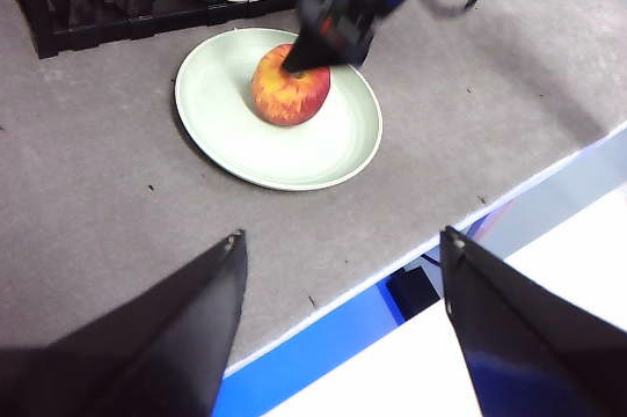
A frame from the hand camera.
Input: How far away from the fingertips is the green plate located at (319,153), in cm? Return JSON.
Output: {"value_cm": 36.8}
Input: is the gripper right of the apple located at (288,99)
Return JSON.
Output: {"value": true}
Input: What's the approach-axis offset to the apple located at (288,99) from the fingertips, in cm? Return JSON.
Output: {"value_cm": 32.8}
